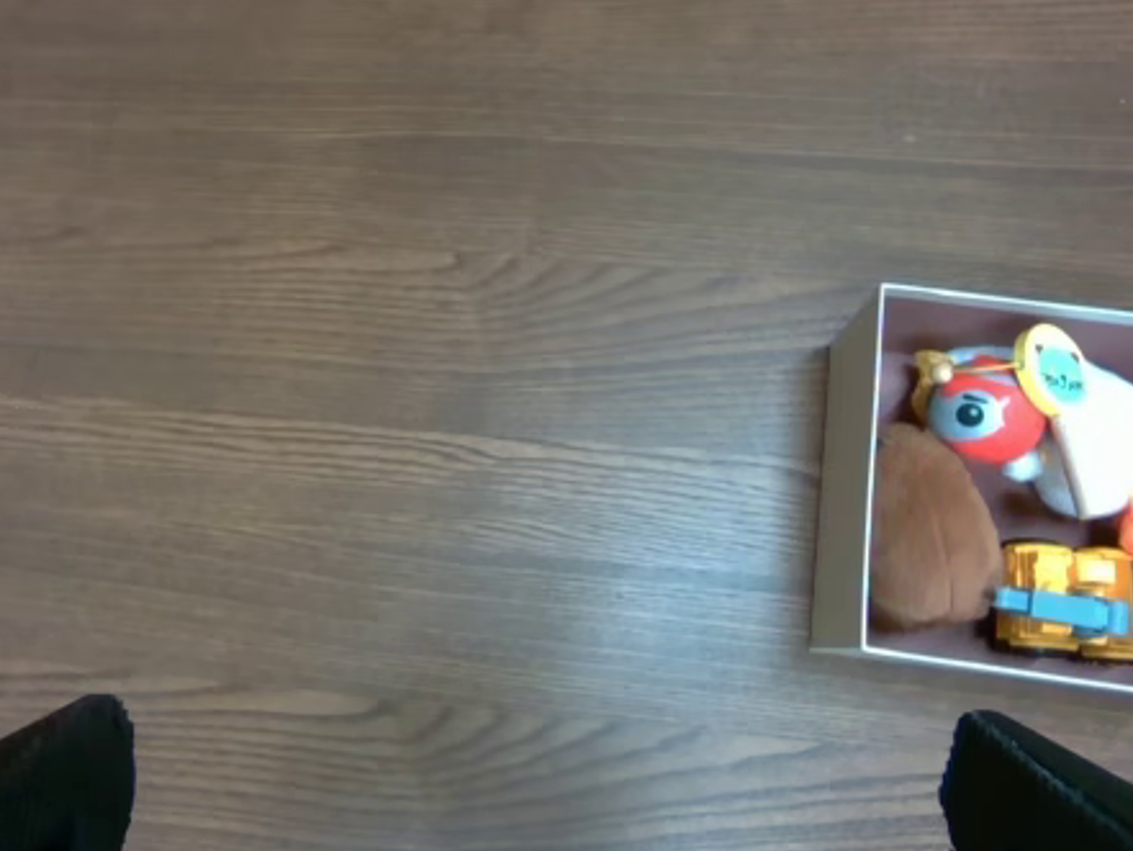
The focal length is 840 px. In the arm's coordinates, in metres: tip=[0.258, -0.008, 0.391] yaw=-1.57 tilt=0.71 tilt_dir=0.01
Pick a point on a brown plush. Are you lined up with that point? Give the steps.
Brown plush: pixel (939, 561)
Spot straight below the gripper: (548, 674)
Offset right in the picture: about 0.193 m
Offset up in the picture: about 0.057 m
Picture right, in the arm's axes = (cos(yaw), sin(yaw)) = (cos(-1.57), sin(-1.57)) = (0.001, -1.000)
Picture up, in the arm's axes = (-sin(yaw), cos(yaw)) = (1.000, 0.001)
Move = offset right * picture right + offset up * picture up = 0.193 * (0.001, -1.000) + 0.057 * (1.000, 0.001) = (0.057, -0.193) m
Goal = tip + move = (0.258, -0.008) + (0.057, -0.193) = (0.315, -0.201) m
Length of the move = sqrt(0.057^2 + (-0.193)^2) = 0.201 m
Lined up (within 0.02 m)? 0.201 >= 0.02, so no
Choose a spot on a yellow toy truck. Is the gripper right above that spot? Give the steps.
Yellow toy truck: pixel (1088, 600)
Spot straight below the gripper: (548, 674)
Offset right in the picture: about 0.262 m
Offset up in the picture: about 0.038 m
Picture right, in the arm's axes = (cos(yaw), sin(yaw)) = (cos(-1.57), sin(-1.57)) = (0.001, -1.000)
Picture up, in the arm's axes = (-sin(yaw), cos(yaw)) = (1.000, 0.001)
Move = offset right * picture right + offset up * picture up = 0.262 * (0.001, -1.000) + 0.038 * (1.000, 0.001) = (0.038, -0.262) m
Goal = tip + move = (0.258, -0.008) + (0.038, -0.262) = (0.296, -0.270) m
Length of the move = sqrt(0.038^2 + (-0.262)^2) = 0.265 m
Lined up (within 0.02 m)? 0.265 >= 0.02, so no
